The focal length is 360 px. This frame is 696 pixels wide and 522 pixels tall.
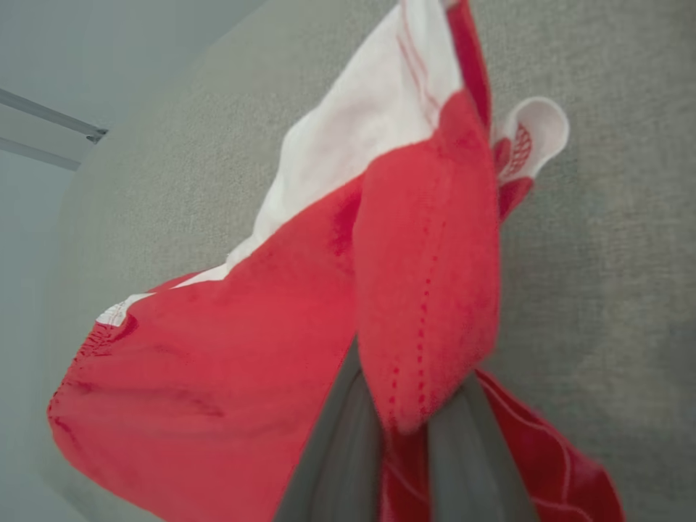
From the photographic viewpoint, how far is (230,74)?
22.0 cm

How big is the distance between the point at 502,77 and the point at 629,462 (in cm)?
12.3

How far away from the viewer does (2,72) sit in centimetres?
81.1

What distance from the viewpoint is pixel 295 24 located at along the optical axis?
7.59 inches

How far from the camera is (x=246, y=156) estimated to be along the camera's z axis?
0.651ft

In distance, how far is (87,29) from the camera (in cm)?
66.8

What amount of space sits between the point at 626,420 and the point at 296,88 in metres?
0.190

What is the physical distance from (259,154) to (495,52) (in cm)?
12.3

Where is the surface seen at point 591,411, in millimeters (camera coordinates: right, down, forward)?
(67, 42, 91)

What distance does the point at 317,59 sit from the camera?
177 millimetres

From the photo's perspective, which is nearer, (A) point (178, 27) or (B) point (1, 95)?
(A) point (178, 27)

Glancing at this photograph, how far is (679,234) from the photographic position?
0.082m

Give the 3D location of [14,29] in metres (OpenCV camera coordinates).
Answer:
(-0.610, -0.424, 0.683)

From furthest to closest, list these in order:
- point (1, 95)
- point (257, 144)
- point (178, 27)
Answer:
point (1, 95) > point (178, 27) > point (257, 144)

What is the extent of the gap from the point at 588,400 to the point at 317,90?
167 millimetres

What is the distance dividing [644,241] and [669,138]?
0.029m

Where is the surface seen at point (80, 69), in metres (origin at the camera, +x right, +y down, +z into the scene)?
(-0.549, -0.393, 0.777)

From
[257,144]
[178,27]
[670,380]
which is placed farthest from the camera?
[178,27]

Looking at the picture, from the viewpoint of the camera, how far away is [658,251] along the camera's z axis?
0.084 meters

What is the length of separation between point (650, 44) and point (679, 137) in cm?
3.0

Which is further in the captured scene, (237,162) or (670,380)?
(237,162)

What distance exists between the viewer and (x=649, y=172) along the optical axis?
0.286ft

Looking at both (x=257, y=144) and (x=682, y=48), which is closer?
(x=682, y=48)
